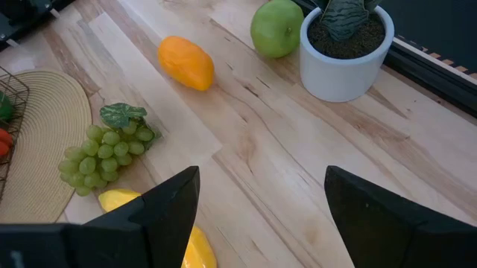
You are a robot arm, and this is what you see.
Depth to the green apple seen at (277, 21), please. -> It's 30.1 centimetres away.
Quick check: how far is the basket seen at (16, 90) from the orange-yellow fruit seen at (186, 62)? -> Around 37.1 centimetres.
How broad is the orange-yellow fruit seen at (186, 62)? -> Maybe 5.4 centimetres.
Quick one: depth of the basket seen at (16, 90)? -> It's about 44.8 centimetres away.
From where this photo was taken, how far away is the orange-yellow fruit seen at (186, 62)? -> 32.1 centimetres, roughly.
